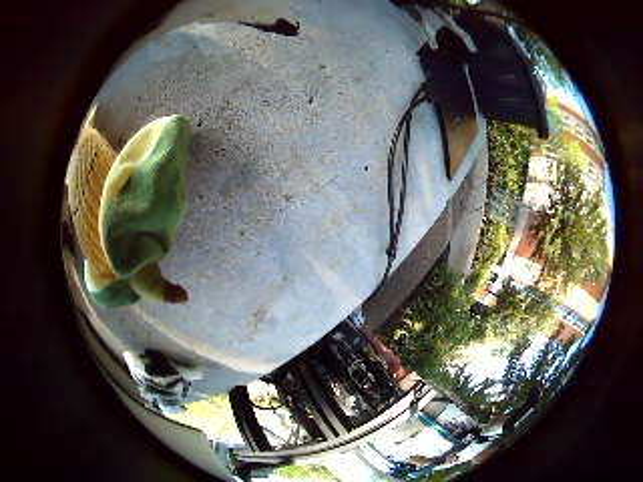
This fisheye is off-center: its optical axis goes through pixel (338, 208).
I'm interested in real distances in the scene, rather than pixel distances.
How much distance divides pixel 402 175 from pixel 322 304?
0.190 metres

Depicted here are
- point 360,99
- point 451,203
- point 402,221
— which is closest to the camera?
point 360,99

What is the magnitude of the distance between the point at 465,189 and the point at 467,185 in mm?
104

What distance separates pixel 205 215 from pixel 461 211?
8.267 feet

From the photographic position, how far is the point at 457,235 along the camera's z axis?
1917mm

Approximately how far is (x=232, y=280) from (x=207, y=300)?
0.116 ft

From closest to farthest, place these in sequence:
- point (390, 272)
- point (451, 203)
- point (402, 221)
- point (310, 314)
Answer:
point (310, 314) < point (402, 221) < point (390, 272) < point (451, 203)

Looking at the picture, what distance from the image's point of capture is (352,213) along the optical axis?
6.25 inches

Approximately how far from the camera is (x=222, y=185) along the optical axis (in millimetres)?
89

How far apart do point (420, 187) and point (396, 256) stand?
119 mm

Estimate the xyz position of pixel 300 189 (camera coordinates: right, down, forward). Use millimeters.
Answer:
(-29, -28, 122)

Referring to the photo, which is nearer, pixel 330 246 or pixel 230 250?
pixel 230 250

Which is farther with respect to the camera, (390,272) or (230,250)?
(390,272)

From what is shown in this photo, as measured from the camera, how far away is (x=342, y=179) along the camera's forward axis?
14.0 cm

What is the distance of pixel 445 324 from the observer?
128.4 cm

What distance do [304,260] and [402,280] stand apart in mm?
1446

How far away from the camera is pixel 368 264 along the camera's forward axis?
203 mm

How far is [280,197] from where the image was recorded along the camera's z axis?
11.5cm

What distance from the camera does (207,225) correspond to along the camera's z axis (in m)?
0.091

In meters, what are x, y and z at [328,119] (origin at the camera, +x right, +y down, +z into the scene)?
(-0.006, -0.089, 0.114)

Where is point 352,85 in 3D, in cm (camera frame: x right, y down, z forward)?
(1.6, -13.3, 11.3)

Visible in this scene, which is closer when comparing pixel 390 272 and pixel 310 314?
pixel 310 314

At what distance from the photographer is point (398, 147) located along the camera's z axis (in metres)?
0.165
